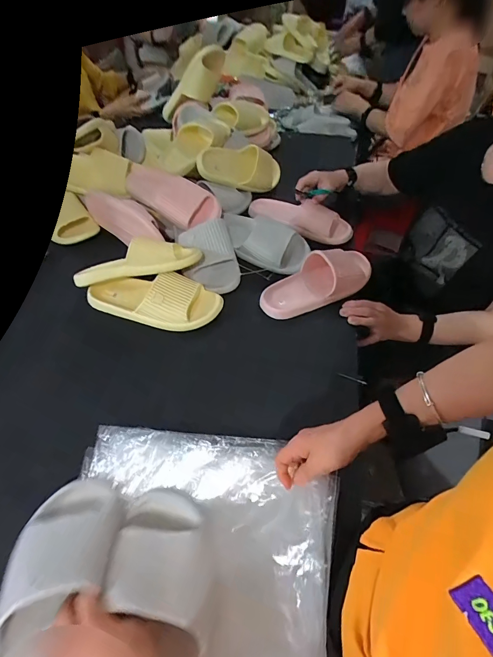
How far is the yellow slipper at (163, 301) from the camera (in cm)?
69.3
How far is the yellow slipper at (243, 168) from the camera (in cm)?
95.9
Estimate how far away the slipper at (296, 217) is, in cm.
88.7
